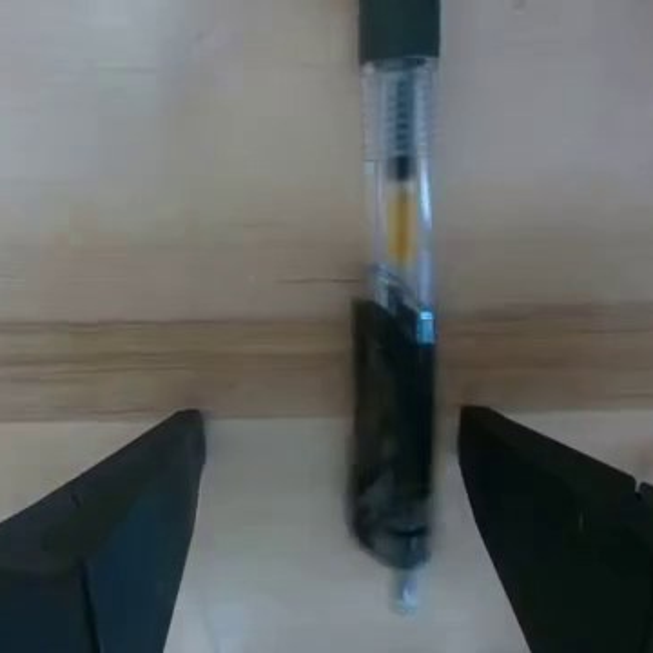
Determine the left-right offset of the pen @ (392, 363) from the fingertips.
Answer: 9 mm right
